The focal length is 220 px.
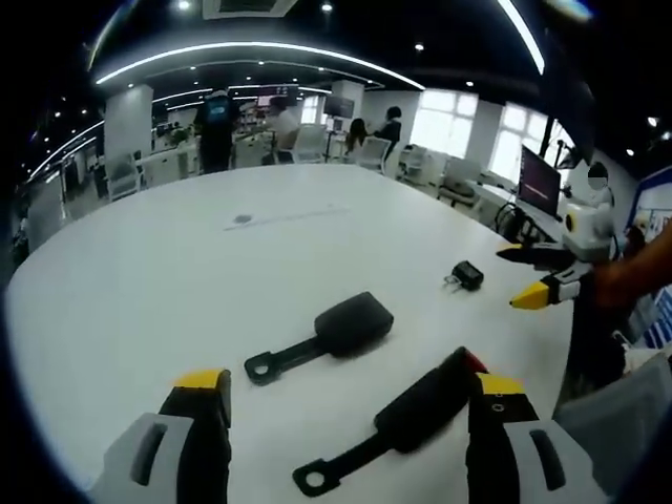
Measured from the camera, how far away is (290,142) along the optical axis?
90.18 inches

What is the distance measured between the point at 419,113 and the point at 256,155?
169.89 inches

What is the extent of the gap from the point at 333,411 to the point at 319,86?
7.129 m

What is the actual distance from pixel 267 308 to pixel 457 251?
0.400m

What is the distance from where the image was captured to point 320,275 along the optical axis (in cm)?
31.2

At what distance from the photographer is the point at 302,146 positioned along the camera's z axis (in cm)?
233.9

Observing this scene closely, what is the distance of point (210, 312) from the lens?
0.226m

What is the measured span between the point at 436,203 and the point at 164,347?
0.859 metres

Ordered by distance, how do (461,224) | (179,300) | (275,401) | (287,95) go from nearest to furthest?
(275,401) → (179,300) → (461,224) → (287,95)

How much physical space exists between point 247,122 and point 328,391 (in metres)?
3.812

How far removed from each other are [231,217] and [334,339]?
0.377 metres

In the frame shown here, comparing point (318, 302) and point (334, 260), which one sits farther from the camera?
point (334, 260)

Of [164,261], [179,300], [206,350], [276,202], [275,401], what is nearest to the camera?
[275,401]

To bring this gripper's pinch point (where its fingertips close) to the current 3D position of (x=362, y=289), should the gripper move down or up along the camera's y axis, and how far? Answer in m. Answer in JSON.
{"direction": "up", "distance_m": 0.035}

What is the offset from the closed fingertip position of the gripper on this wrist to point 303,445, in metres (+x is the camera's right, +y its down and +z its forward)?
(-0.036, 0.078, 0.019)

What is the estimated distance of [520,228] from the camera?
0.743 meters

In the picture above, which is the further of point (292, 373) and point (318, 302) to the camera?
point (318, 302)

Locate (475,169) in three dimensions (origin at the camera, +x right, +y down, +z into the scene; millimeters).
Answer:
(2139, -1684, 2936)

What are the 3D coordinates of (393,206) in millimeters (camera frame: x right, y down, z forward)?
(140, -191, 621)

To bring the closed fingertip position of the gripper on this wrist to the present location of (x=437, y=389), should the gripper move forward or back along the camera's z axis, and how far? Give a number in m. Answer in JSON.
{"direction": "forward", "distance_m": 0.042}

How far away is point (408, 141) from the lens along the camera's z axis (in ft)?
16.090

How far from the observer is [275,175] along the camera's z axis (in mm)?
771

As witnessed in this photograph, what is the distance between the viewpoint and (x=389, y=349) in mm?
226

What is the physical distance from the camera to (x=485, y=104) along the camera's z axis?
3.033 meters

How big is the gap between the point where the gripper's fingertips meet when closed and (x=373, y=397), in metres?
0.086

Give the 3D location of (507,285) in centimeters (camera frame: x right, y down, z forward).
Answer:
(33.0, 2.7, 36.5)

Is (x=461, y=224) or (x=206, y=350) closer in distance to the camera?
(x=206, y=350)
